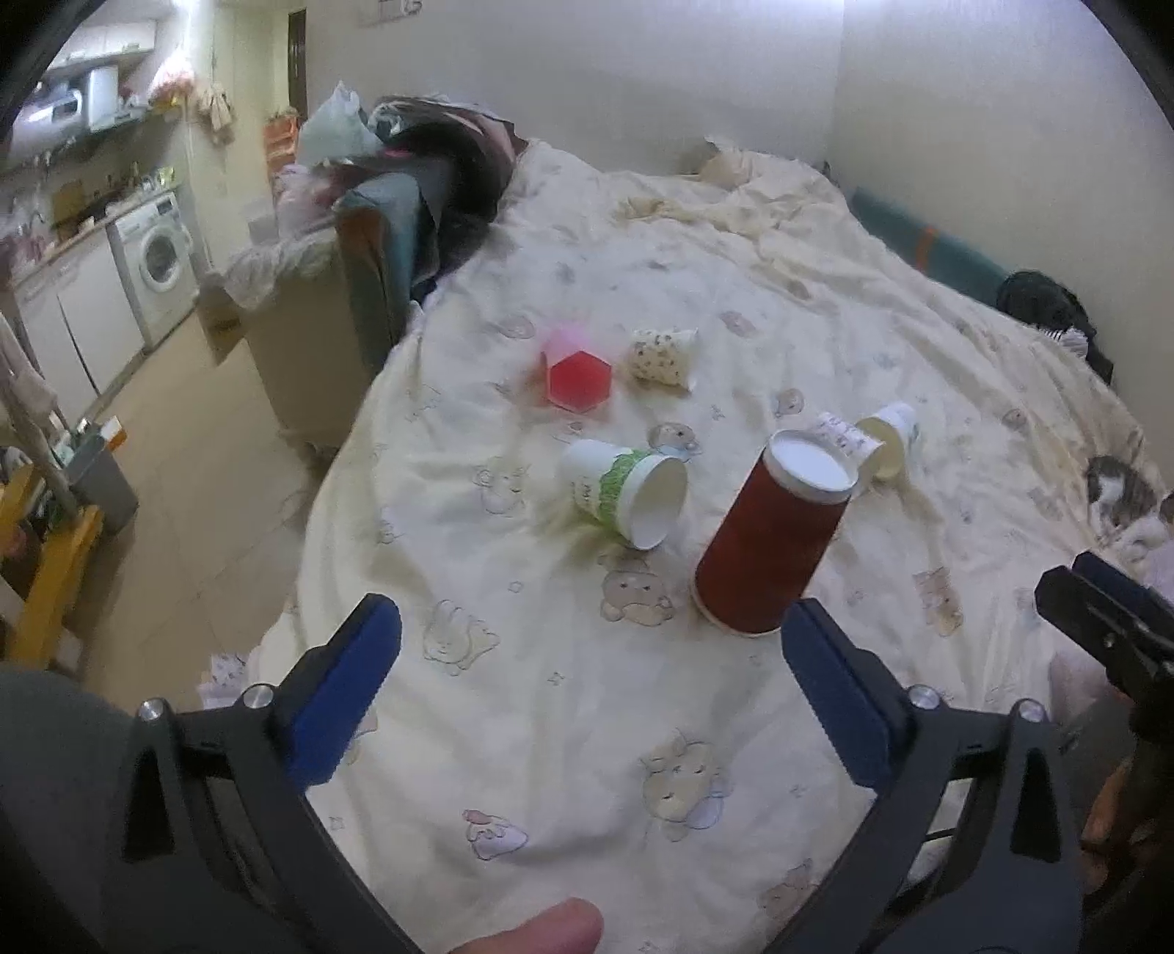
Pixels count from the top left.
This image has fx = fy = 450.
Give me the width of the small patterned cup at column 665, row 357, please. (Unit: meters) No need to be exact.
0.07
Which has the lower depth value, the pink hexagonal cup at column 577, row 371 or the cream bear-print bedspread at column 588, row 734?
cream bear-print bedspread
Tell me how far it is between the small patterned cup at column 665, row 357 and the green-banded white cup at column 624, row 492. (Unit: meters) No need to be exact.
0.21
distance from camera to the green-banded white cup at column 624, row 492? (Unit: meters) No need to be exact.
0.30
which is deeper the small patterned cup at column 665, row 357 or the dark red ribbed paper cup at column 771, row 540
small patterned cup
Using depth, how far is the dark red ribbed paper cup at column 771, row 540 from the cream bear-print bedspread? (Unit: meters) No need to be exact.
0.15
